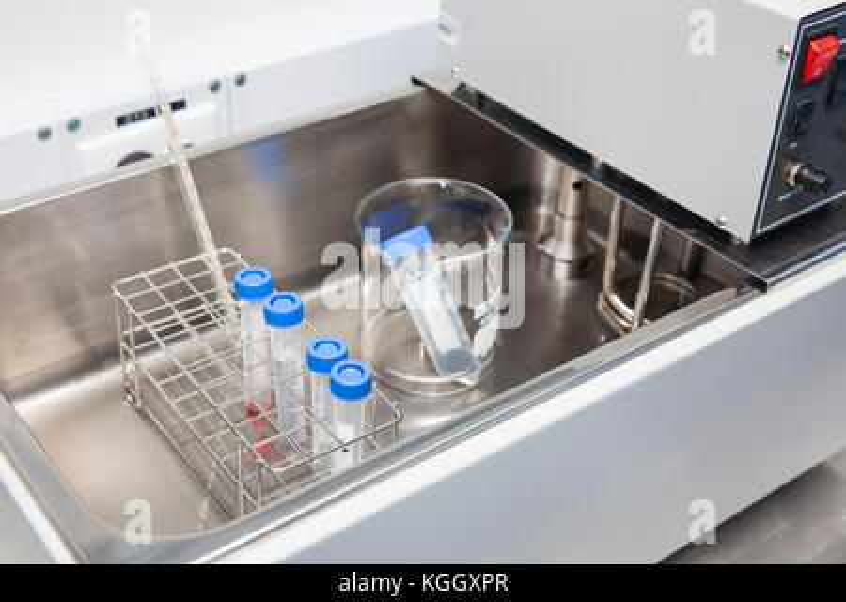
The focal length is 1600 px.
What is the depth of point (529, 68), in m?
1.074
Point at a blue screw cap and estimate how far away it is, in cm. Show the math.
Pixel: (407, 241)
Edges: (384, 251), (429, 232)
Apparent size = √((429 − 384)² + (251 − 232)²) = 49 px
True size ≈ 3.3 cm
Depth = focal length × true size ÷ apparent size = 1600 × 3.3 ÷ 49 = 107.8 cm
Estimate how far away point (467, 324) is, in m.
1.102
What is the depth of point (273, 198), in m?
1.112
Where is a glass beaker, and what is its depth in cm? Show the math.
Pixel: (431, 283)
Edges: (427, 394), (437, 177)
Apparent size = √((437 − 427)² + (394 − 177)²) = 217 px
True size ≈ 14.9 cm
Depth = focal length × true size ÷ apparent size = 1600 × 14.9 ÷ 217 = 109.9 cm
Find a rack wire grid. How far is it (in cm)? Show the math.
Pixel: (219, 392)
Edges: (117, 283), (320, 478)
Apparent size = √((320 − 117)² + (478 − 283)²) = 281 px
True size ≈ 18.2 cm
Depth = focal length × true size ÷ apparent size = 1600 × 18.2 ÷ 281 = 103.6 cm
